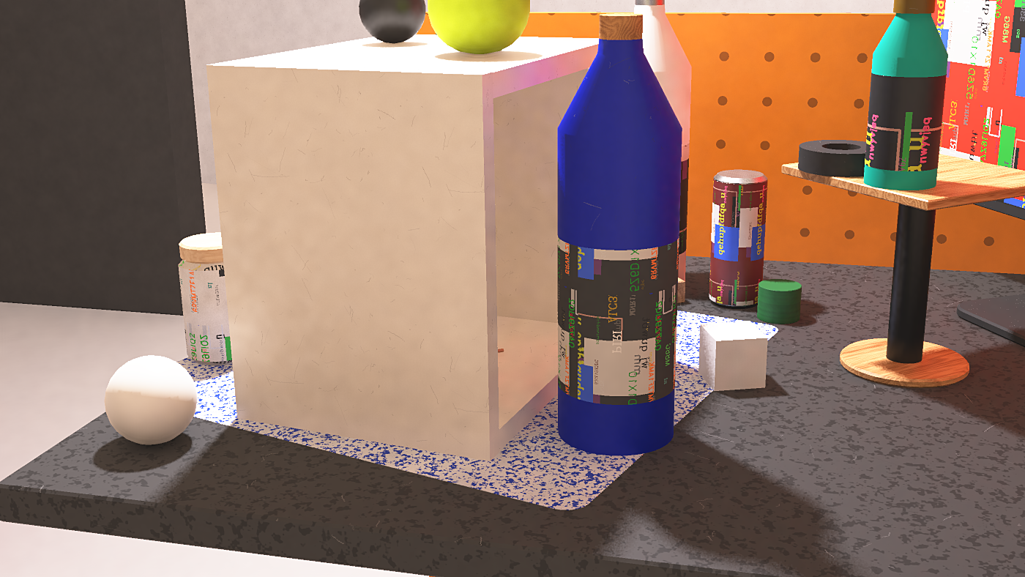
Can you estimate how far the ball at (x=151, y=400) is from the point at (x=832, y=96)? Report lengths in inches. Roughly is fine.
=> ~39 in
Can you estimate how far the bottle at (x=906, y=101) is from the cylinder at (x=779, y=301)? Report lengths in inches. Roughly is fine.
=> ~11 in
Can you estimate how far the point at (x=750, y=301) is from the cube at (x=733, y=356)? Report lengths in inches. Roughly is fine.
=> ~9 in
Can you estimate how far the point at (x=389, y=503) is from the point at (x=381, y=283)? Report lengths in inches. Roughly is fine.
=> ~6 in
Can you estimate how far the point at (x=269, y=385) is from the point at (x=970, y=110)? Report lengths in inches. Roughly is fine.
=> ~31 in
